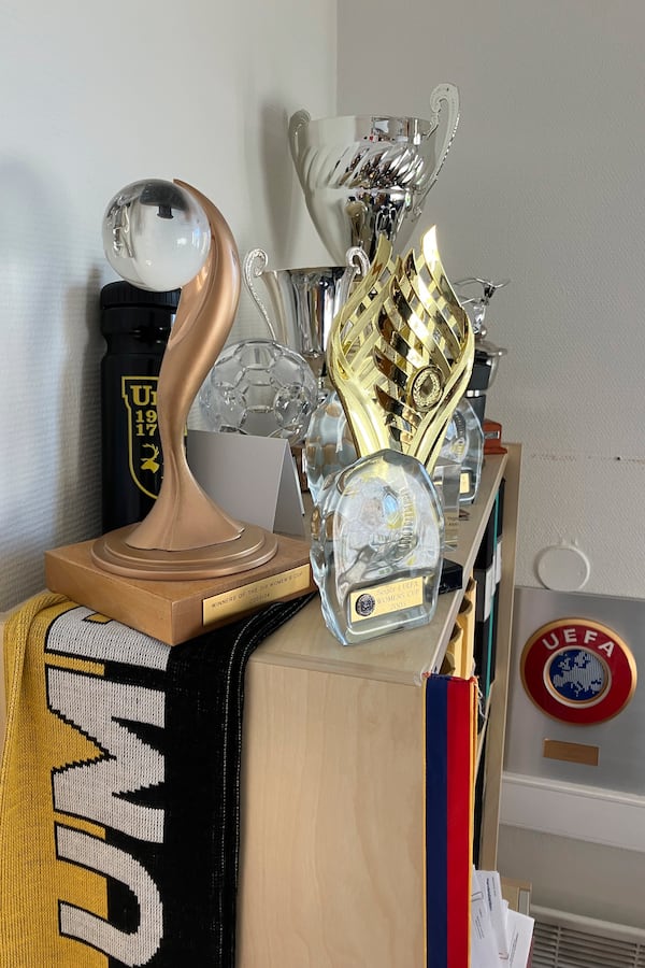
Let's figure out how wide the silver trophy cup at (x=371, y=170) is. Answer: Approximately 23.6 centimetres
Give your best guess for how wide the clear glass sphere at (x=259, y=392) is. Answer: Approximately 12.7 centimetres
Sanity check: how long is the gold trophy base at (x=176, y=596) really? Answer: Approximately 20.6 centimetres
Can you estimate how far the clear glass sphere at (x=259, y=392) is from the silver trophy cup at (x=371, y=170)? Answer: Approximately 55.1 centimetres
